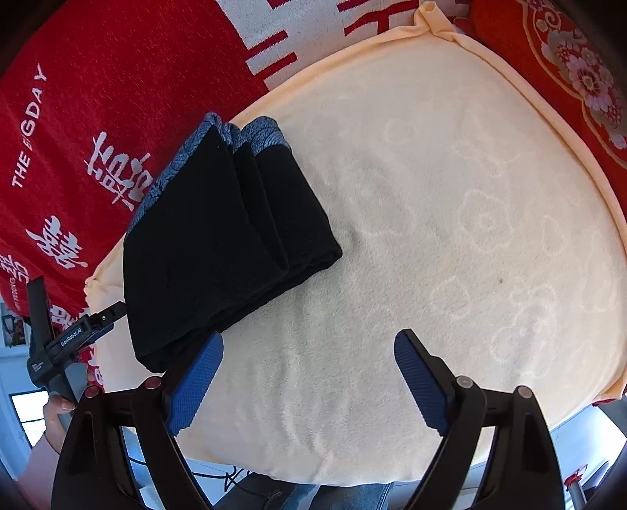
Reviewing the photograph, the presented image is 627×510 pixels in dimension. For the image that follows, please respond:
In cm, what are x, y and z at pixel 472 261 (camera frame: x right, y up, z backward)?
(12.2, 0.4, -14.8)

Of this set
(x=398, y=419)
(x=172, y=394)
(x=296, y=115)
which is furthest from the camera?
(x=296, y=115)

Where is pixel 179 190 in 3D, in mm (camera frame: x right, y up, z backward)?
(-124, 75, -202)

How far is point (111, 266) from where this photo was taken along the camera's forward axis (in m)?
0.429

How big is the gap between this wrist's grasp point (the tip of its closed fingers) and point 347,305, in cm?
6.8

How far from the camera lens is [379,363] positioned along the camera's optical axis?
0.173m

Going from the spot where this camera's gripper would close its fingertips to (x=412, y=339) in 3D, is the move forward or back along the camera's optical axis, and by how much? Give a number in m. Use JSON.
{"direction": "back", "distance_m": 0.037}

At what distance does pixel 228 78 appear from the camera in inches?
7.69

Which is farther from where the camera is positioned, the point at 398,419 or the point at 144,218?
the point at 144,218

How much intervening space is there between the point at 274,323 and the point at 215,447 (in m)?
0.217

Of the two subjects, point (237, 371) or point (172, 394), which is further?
point (237, 371)

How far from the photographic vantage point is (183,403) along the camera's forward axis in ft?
0.216

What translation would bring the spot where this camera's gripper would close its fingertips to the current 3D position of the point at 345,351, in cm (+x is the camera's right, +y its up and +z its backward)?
(3.0, -3.1, -5.8)

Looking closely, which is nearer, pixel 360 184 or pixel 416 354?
pixel 416 354

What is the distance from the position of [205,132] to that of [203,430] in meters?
0.363

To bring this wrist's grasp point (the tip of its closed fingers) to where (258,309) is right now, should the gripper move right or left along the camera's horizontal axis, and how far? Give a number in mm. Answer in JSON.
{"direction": "left", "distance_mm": 48}

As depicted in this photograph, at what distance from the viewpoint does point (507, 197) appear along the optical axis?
13.5 cm

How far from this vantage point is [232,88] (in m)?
0.211

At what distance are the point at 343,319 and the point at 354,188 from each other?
11.0cm

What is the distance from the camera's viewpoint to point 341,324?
190 mm

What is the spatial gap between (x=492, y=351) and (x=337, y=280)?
14.0cm

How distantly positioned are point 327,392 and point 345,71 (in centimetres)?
33.0

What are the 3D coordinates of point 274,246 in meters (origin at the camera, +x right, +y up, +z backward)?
(-0.022, 0.014, -0.158)

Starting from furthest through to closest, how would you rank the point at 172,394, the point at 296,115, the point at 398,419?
the point at 296,115, the point at 398,419, the point at 172,394

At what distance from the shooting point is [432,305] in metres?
0.160

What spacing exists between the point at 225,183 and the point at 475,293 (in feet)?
0.684

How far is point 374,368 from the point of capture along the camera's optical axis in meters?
0.175
